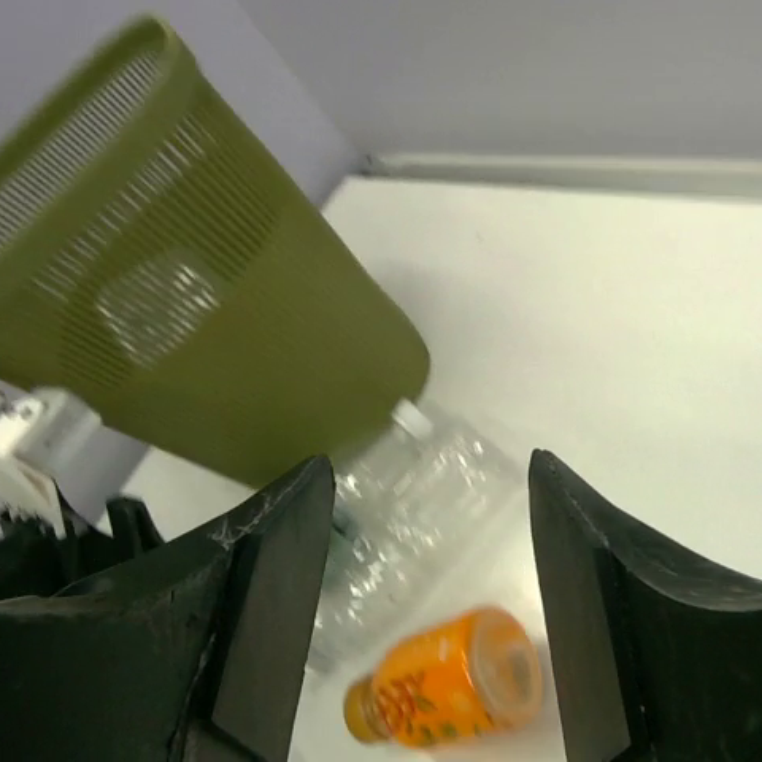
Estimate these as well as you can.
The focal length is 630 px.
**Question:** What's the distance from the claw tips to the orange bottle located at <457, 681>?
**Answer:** 20.4 cm

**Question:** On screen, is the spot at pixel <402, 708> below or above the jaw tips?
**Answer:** below

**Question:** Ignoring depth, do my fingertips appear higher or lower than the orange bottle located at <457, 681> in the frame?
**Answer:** higher

